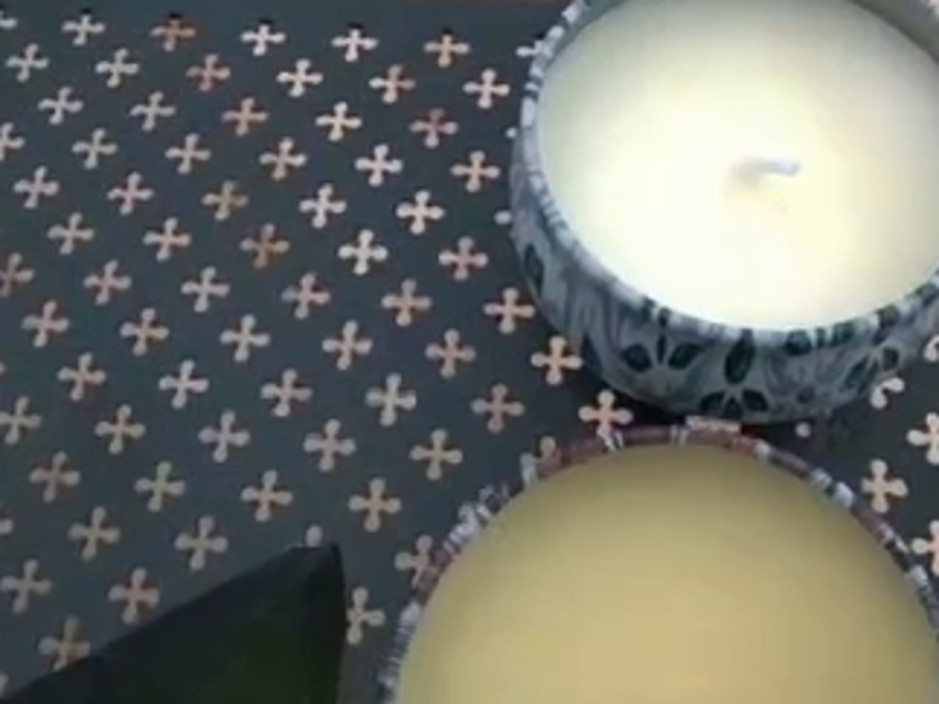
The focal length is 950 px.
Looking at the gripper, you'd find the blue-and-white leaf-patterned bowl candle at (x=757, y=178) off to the right in this shot.
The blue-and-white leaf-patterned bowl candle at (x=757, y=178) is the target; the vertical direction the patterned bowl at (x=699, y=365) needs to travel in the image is up.
